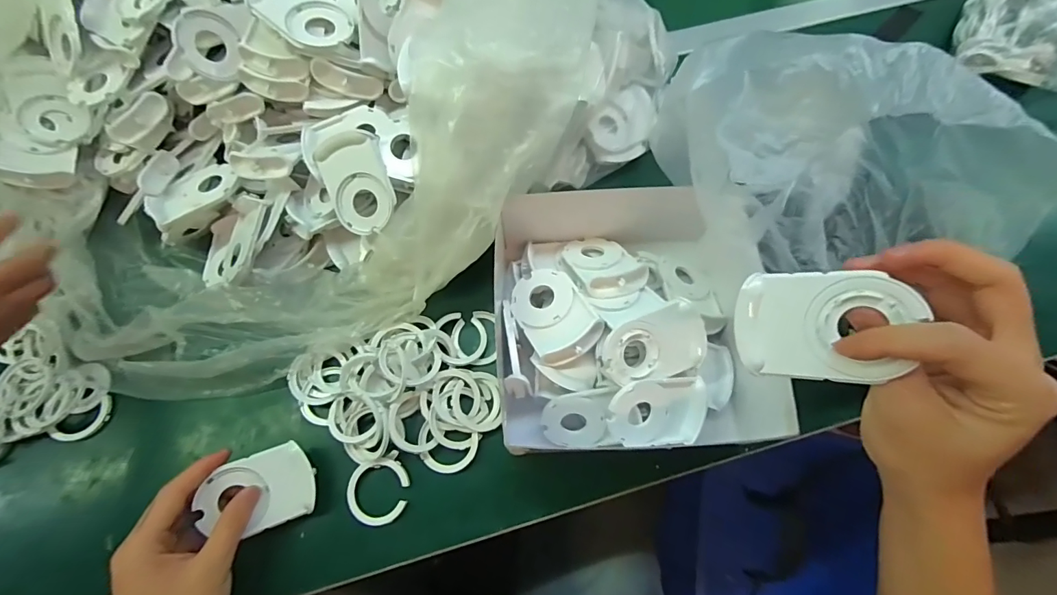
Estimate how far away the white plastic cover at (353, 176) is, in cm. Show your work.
Endpoints: (339, 132), (372, 232)
True span ≈ 9.0 cm
Span in the image = √((372 − 339)² + (232 − 132)²) = 105 px
Focal length ≈ 450 px
Depth = focal length × true span ÷ span in the image = 450 × 9.0 ÷ 105 = 38.6 cm
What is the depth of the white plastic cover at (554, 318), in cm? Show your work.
Endpoints: (531, 272), (585, 352)
True span ≈ 8.0 cm
Span in the image = √((585 − 531)² + (352 − 272)²) = 97 px
Depth = focal length × true span ÷ span in the image = 450 × 8.0 ÷ 97 = 37.1 cm
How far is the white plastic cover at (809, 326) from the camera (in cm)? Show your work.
Endpoints: (733, 319), (933, 319)
True span ≈ 10.6 cm
Span in the image = 933 − 733 = 200 px
Depth = focal length × true span ÷ span in the image = 450 × 10.6 ÷ 200 = 23.9 cm
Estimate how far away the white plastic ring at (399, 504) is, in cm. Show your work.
Endpoints: (380, 458), (380, 526)
True span ≈ 5.6 cm
Span in the image = 526 − 458 = 68 px
Depth = focal length × true span ÷ span in the image = 450 × 5.6 ÷ 68 = 37.1 cm
